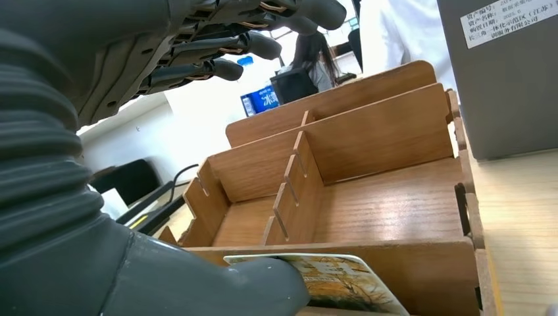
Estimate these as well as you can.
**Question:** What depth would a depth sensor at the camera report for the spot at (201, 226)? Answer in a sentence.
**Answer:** The scene depth at the spot at (201, 226) is 27.1 centimetres.

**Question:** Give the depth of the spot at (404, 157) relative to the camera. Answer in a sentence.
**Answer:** The spot at (404, 157) is at a depth of 21.7 centimetres.

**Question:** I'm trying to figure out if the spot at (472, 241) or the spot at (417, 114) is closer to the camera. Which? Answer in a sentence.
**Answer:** Between the spot at (417, 114) and the spot at (472, 241), the nearer to the camera turns out to be the spot at (472, 241).

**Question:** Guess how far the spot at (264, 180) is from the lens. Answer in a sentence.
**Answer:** Relative to the camera, the spot at (264, 180) sits at a depth of 27.9 centimetres.

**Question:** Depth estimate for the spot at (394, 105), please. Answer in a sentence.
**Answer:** The spot at (394, 105) is at a depth of 20.2 centimetres.

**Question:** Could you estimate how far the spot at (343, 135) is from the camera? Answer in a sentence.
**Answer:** From the viewpoint of this photo, the spot at (343, 135) is 22.6 centimetres away.

